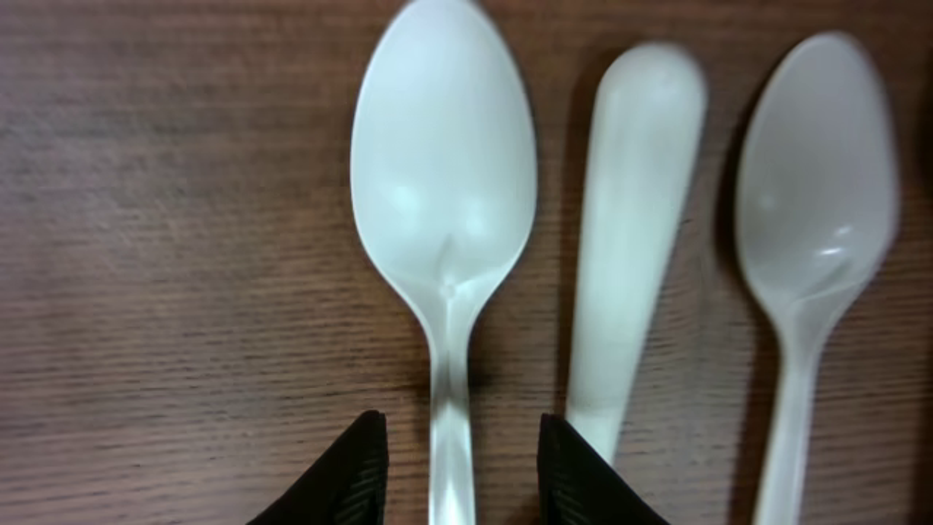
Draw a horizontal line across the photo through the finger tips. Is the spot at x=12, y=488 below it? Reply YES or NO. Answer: YES.
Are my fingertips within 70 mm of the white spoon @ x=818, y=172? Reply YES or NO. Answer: NO.
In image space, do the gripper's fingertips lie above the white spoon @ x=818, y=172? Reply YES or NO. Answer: NO.
